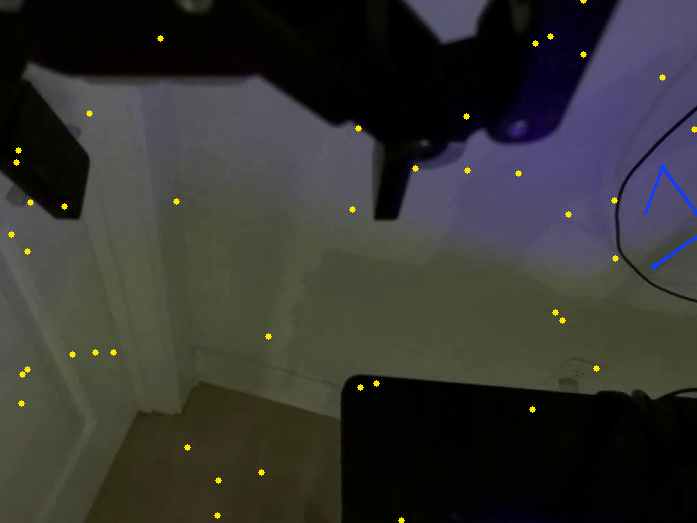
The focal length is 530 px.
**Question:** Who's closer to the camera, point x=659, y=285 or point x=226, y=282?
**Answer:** point x=659, y=285

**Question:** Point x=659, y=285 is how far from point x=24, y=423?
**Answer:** about 103.8 cm

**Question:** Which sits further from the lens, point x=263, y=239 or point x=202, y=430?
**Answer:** point x=202, y=430

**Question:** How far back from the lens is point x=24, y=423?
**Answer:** about 82.8 cm

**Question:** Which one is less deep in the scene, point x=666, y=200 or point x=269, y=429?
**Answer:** point x=666, y=200

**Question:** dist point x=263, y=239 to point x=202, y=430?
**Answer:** about 76.2 cm

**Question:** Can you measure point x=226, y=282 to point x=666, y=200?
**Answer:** about 78.1 cm

